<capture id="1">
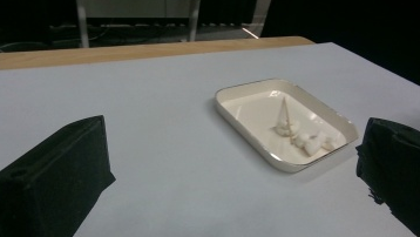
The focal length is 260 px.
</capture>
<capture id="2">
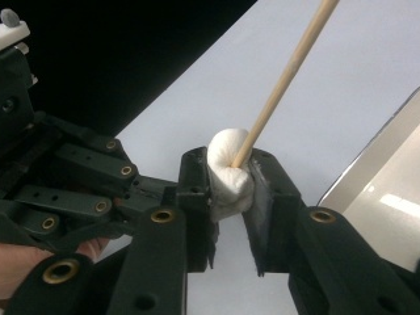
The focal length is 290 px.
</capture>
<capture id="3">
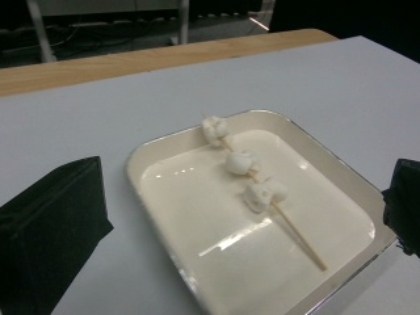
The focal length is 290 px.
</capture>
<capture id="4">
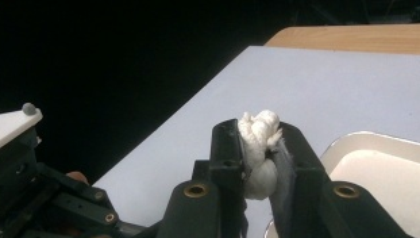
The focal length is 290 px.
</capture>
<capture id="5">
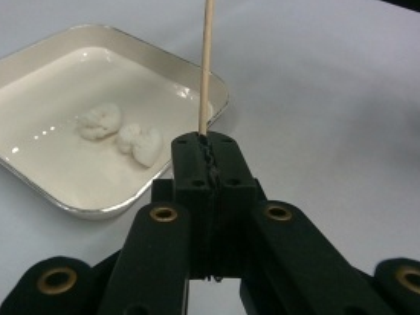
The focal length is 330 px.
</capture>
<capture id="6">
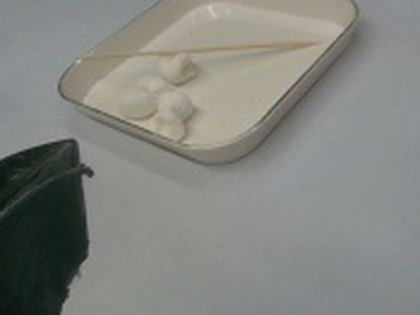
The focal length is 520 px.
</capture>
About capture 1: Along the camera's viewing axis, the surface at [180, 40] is 2.030m out.
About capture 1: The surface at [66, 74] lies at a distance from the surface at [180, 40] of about 1.775m.
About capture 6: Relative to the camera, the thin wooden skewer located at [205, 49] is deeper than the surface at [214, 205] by 0.096m.
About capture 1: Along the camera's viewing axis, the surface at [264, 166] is 0.273m out.
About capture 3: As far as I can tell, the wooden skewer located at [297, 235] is 0.189m from the camera.
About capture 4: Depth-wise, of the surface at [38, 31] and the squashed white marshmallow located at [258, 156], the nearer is the squashed white marshmallow located at [258, 156].
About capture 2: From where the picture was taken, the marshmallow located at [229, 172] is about 0.092m away.
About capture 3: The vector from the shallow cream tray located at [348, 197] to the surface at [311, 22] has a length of 1.060m.
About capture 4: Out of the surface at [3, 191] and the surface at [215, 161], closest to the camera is the surface at [215, 161].
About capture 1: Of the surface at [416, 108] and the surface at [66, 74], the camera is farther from the surface at [416, 108].
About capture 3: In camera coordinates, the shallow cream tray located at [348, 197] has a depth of 0.216m.
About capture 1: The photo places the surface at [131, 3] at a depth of 1.593m.
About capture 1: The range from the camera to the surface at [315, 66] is 0.523m.
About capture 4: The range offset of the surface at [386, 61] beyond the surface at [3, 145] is 0.195m.
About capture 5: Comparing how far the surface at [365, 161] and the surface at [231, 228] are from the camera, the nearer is the surface at [231, 228].
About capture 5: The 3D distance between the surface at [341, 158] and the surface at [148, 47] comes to 0.167m.
